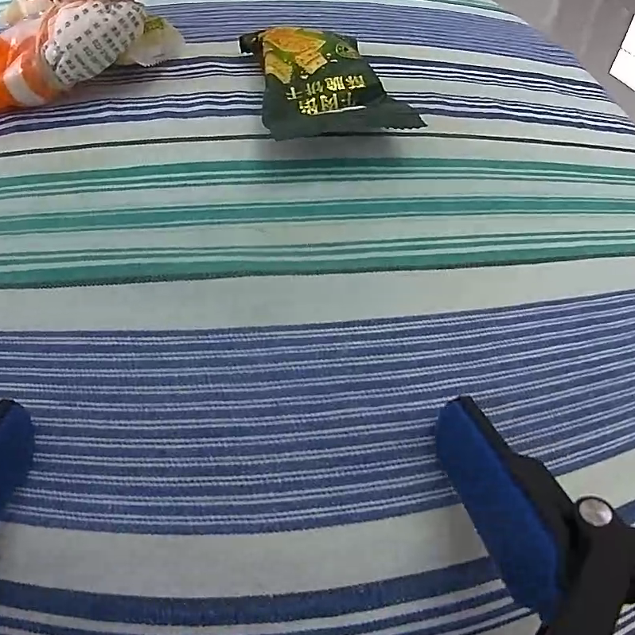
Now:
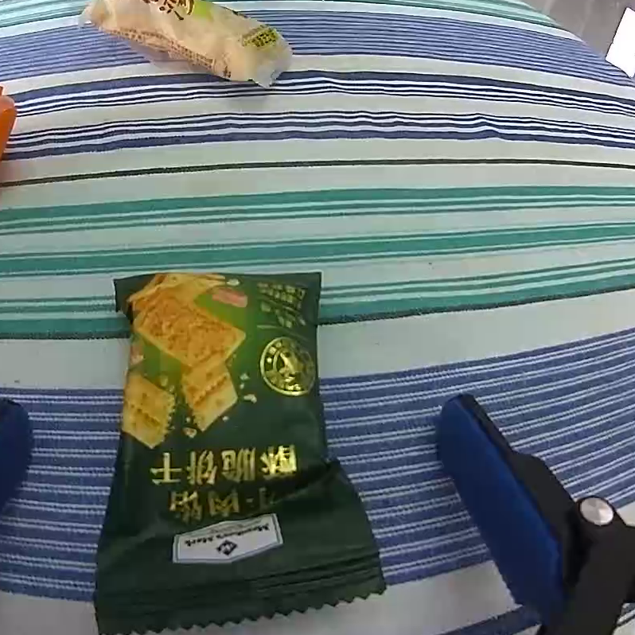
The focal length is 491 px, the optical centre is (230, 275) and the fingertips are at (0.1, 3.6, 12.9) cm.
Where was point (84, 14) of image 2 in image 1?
[1, 17]
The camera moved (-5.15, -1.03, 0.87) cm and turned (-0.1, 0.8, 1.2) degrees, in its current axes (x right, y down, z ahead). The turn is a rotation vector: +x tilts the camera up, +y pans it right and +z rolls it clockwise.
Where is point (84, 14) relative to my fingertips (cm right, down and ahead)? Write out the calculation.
In image 1: (1, 17)
Lens distortion: too large to triangulate
Depth by eye ≈ 19.0 cm
Right of the camera ≈ -6.5 cm
Down from the camera ≈ -11.6 cm
Offset = (right, down, depth) − fingertips = (-6.5, -11.6, 19.0) − (0.1, 3.6, 12.9) = (-6.6, -15.2, 6.1) cm
If I closed now, would that point be between the fingertips? no
